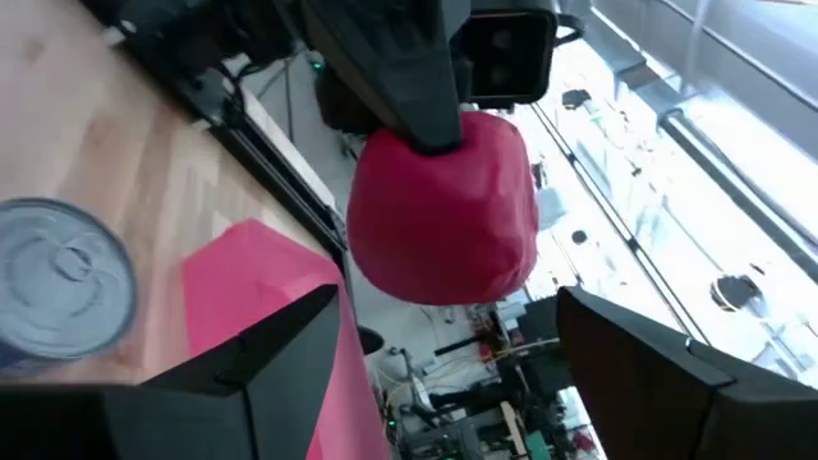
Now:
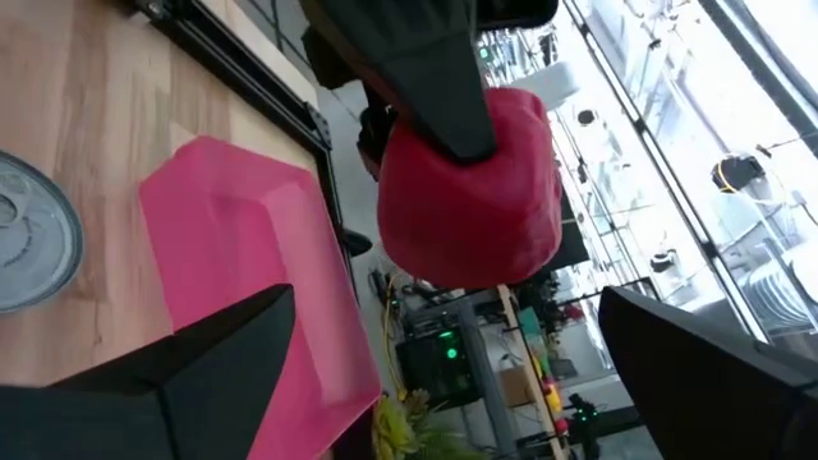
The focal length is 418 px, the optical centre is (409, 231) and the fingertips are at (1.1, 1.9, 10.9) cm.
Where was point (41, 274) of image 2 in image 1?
[100, 327]
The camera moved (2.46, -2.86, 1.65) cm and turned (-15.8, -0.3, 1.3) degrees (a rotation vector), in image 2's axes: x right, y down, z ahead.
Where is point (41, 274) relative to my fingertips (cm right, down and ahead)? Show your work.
Same point in image 1: (100, 327)
Lens distortion: small
Corrected for the turn = (100, 327) rotated by (15.8, 0.3, -1.3) degrees = (112, 217)
Parallax in x = 112 - 41 = 71 px
Pixels from centre = 112 - 409 = -297 px
Depth = (focal length * move right - pixels from centre * move ahead) / parallax = (418 * 2.46 - (-297) * 1.65) / 71 = (1028.28 - (-490.05)) / 71 = 1518.33 / 71 = 21.4 cm
Right of the camera: about -19.1 cm
Down from the camera: about 2.2 cm
From the fingertips = (right, down, depth) - fingertips = (-19.1, 2.2, 21.4) - (1.1, 1.9, 10.9) = (-20.2, 0.3, 10.5) cm
Between the fingers? no
